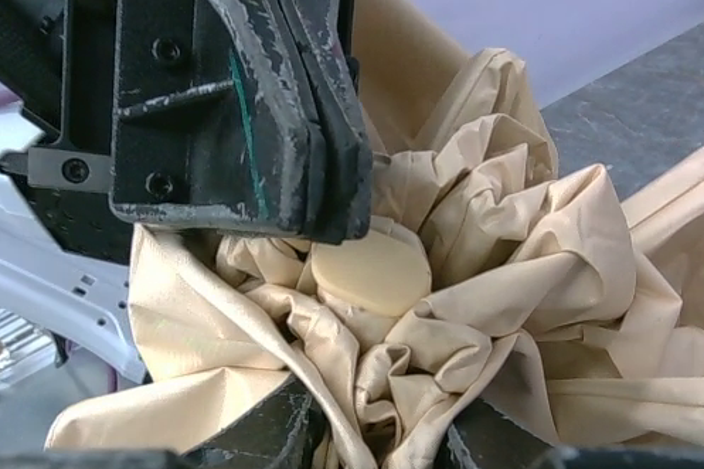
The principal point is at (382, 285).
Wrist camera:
> Determine the 3D coordinates of the pale round knob in the camera frame, defined as x right, y down, z forward, and express them in inches.
(0.0, -0.1, 4.0)
